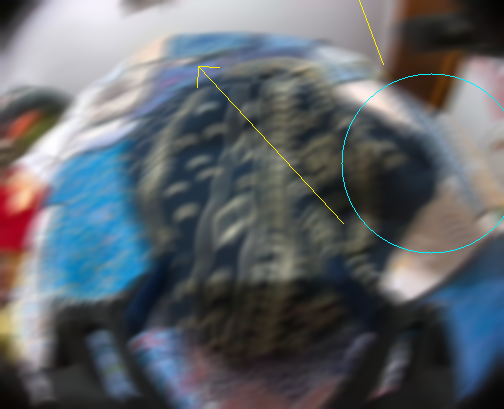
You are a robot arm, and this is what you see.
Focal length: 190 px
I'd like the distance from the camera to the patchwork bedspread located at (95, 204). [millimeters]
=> 218 millimetres.
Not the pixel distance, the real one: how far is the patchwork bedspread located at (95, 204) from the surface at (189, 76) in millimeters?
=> 379 millimetres.
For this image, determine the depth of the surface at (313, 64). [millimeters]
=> 269 millimetres.
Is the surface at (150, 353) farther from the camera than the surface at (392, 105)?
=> No.
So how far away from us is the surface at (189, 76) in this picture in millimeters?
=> 401 millimetres.
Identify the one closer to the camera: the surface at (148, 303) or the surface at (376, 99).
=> The surface at (148, 303).
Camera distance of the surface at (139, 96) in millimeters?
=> 345 millimetres.
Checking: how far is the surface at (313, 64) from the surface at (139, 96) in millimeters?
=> 380 millimetres.
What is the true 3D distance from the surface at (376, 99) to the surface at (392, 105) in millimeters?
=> 29 millimetres.
